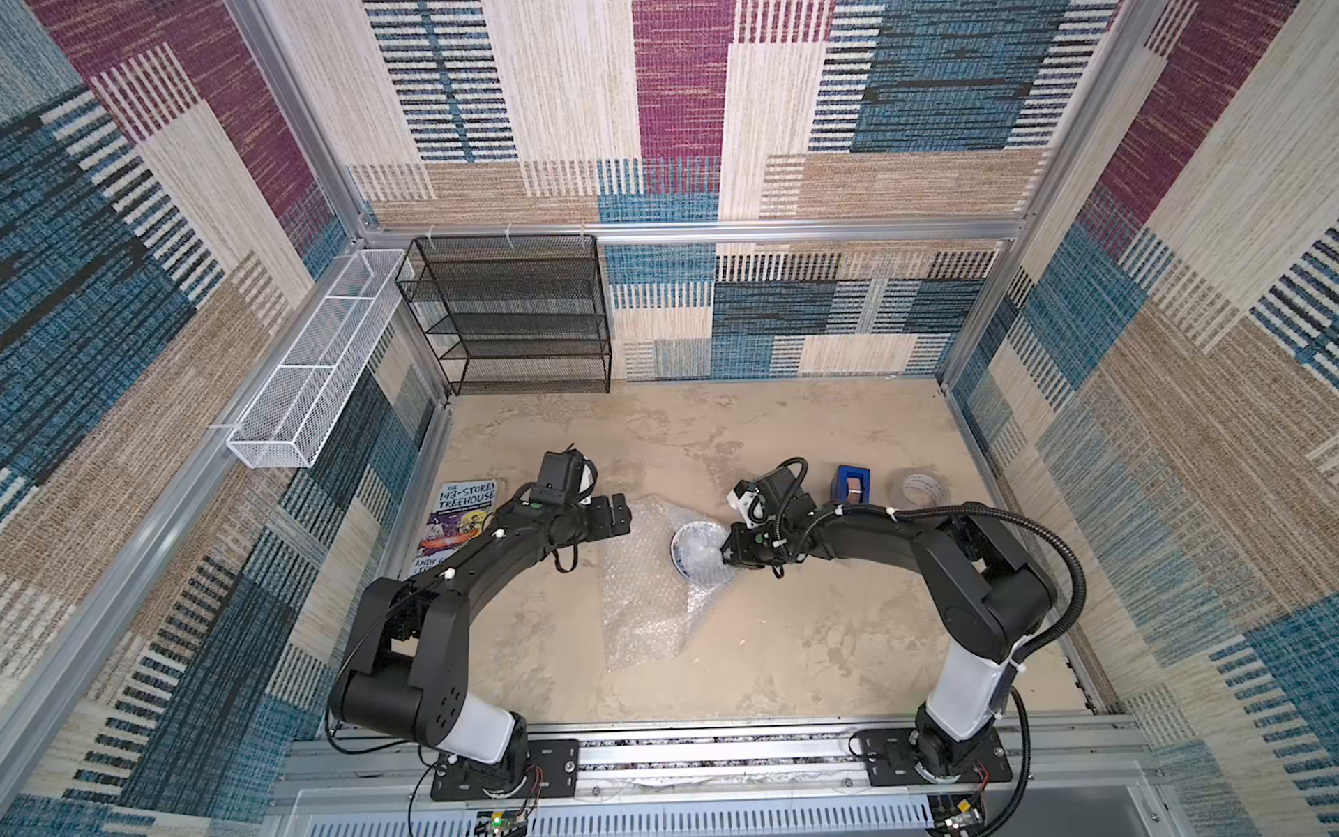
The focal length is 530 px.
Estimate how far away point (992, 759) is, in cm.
74.9
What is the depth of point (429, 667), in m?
0.44
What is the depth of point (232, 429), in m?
0.64
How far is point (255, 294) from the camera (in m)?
0.72
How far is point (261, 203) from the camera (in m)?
0.73
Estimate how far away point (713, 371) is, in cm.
125.7
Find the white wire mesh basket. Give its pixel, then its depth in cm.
(291, 418), 71.9 cm
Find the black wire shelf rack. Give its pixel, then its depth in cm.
(501, 314), 112.1 cm
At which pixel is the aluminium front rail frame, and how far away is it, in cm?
(759, 778), 74.6 cm
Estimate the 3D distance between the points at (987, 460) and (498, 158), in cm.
111.4
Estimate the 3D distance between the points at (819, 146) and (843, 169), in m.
0.06
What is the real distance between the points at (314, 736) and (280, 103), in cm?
95.2
